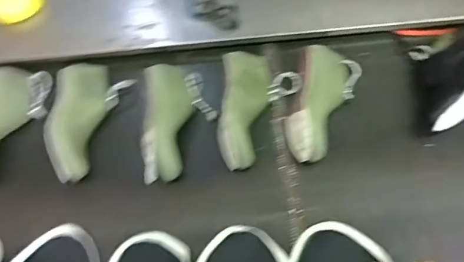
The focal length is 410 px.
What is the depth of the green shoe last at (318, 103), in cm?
78.3
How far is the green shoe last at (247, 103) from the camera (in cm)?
79.1
